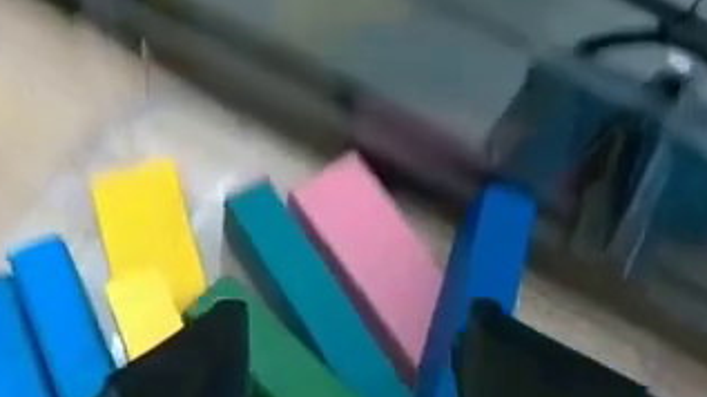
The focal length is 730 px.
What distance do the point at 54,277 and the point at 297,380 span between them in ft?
0.216

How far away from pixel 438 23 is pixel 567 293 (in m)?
0.097

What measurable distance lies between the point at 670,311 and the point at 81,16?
0.691 ft

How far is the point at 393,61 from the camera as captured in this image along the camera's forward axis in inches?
9.36

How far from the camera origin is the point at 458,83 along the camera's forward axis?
0.778 ft

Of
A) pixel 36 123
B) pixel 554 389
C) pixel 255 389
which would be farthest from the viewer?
pixel 36 123

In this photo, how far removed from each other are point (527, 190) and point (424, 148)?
0.033 meters

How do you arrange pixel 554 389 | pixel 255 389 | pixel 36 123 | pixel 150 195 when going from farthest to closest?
pixel 36 123, pixel 150 195, pixel 255 389, pixel 554 389

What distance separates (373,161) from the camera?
228 mm

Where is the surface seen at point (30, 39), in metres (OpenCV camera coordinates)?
(-0.109, -0.054, 0.234)

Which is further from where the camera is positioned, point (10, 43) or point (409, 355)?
point (10, 43)

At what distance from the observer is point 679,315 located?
0.731ft

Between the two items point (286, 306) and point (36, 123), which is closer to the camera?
point (286, 306)

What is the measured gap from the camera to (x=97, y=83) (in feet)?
0.762

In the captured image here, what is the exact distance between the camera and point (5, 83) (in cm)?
22.5

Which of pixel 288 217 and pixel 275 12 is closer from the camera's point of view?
pixel 288 217

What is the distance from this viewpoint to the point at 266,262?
0.642ft

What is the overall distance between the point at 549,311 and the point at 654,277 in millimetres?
32

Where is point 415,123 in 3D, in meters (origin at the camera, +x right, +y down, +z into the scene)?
(0.019, -0.023, 0.230)

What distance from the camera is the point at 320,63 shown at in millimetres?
233

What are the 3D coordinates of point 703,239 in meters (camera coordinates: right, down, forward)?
(0.100, 0.012, 0.217)

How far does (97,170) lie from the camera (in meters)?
0.219
